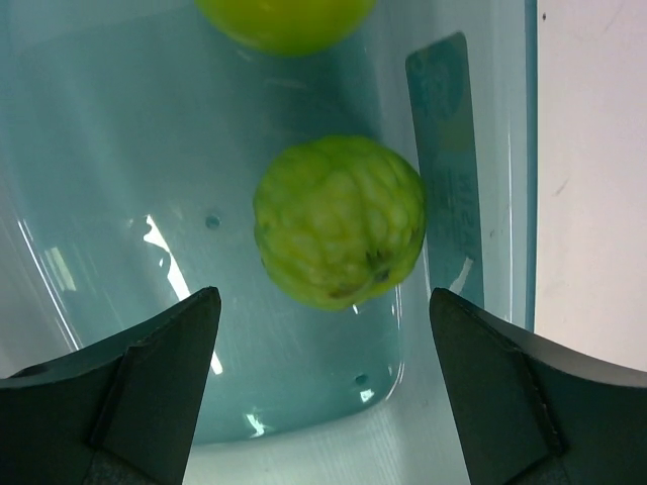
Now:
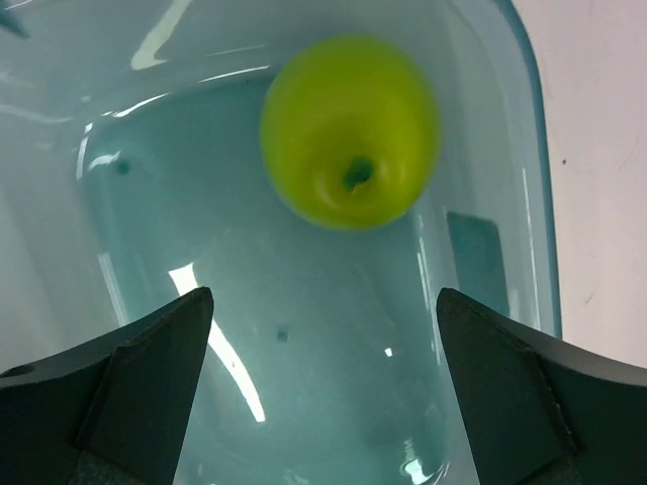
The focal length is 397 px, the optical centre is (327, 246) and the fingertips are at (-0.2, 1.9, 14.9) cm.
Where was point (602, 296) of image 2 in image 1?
[574, 186]
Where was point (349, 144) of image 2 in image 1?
out of view
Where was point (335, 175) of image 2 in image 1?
out of view
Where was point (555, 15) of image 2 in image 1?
out of view
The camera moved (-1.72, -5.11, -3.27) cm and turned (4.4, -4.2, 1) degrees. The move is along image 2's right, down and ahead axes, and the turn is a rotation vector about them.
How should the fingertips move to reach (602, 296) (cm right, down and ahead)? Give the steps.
Same point in image 1: (574, 186)
Lens distortion: small
With the camera's turn undone = (574, 186) rotated by (-4.4, 4.2, -1) degrees = (613, 210)
Shift in y = 210 − 296 = -86 px
Pixels from centre = 210 − 246 = -36 px
Depth = (focal length × move down − pixels from centre × move ahead) ÷ shift = (397 × (-5.11) − (-36) × (-3.27)) ÷ (-86) = (-2028.67 − 117.72) ÷ (-86) = -2146.39 ÷ (-86) = 25.0 cm
Right of the camera ≈ 17.5 cm
Down from the camera ≈ 3.2 cm
From the fingertips = (right, down, depth) − fingertips = (17.5, 3.2, 25.0) − (-0.2, 1.9, 14.9) = (17.7, 1.3, 10.1) cm
Between the fingers? no
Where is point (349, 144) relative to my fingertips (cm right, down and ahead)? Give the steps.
Same point in image 1: out of view, so can't triangulate
Depth ≈ 15.4 cm
Right of the camera = (x − centre x) × depth ÷ focal length = (349 − 327) × 15.4 ÷ 397 = 0.9 cm
Down from the camera = (y − centre y) × depth ÷ focal length = (144 − 246) × 15.4 ÷ 397 = -4.0 cm
From the fingertips = (right, down, depth) − fingertips = (0.9, -4.0, 15.4) − (-0.2, 1.9, 14.9) = (1.1, -5.9, 0.5) cm
Between the fingers? no
